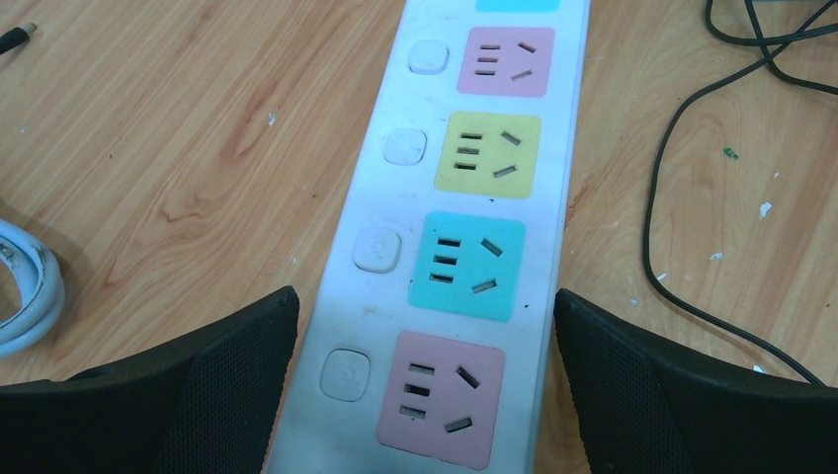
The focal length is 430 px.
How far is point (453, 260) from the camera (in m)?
0.14
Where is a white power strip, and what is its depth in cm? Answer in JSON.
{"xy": [414, 394], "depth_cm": 12.3}
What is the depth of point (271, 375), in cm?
12.2
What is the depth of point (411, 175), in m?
0.15
